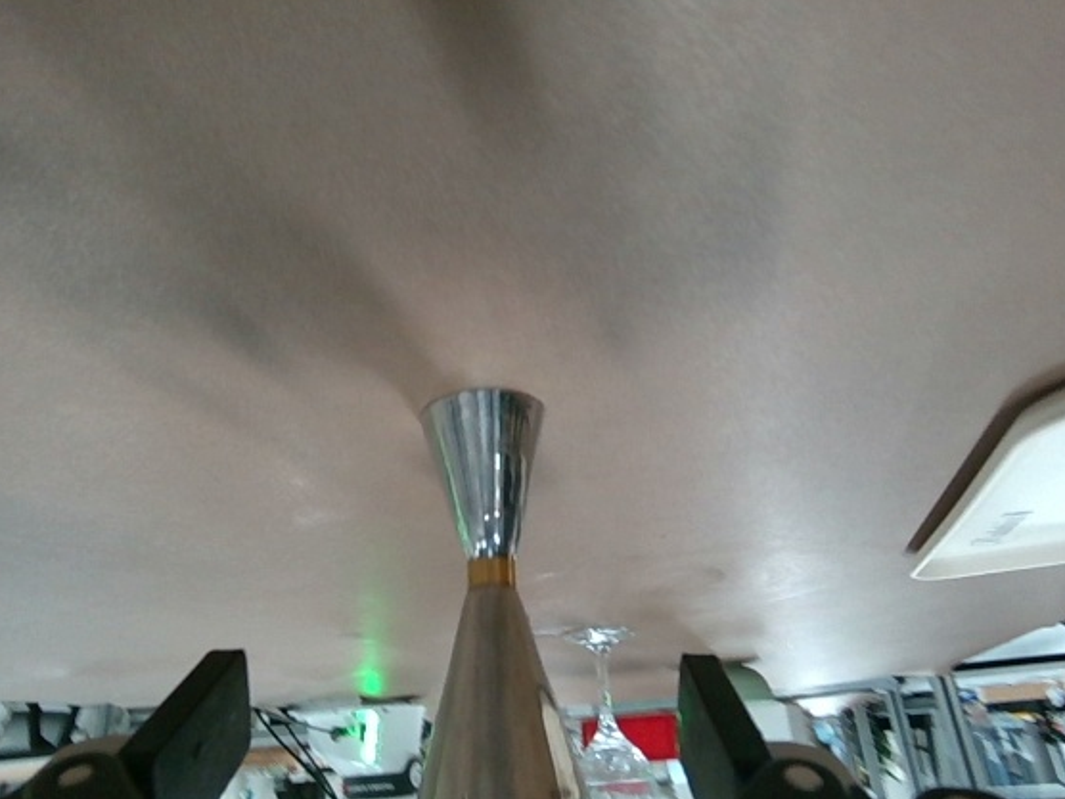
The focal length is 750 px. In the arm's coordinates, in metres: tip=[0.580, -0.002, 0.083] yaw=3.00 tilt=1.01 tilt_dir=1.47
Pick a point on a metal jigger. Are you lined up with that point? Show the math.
Metal jigger: at (500, 753)
Where the gripper would land if lowered straight down: (442, 357)
Error right in the image ≈ 0.007 m
Error up in the image ≈ -0.029 m
Image right, in the arm's axes = (cos(yaw), sin(yaw)) = (cos(3.00), sin(3.00)) = (-0.990, 0.141)
Image up, in the arm's axes = (-sin(yaw), cos(yaw)) = (-0.141, -0.990)
Move = error right × image right + error up × image up = 0.007 × (-0.990, 0.141) + (-0.029) × (-0.141, -0.990) = (-0.003, 0.030) m
Goal = tip + move = (0.580, -0.002) + (-0.003, 0.030) = (0.577, 0.028) m
Distance to move = √((-0.003)² + 0.030²) = 0.030 m
Lined up (within 0.02 m)? 0.030 ≥ 0.02, so no
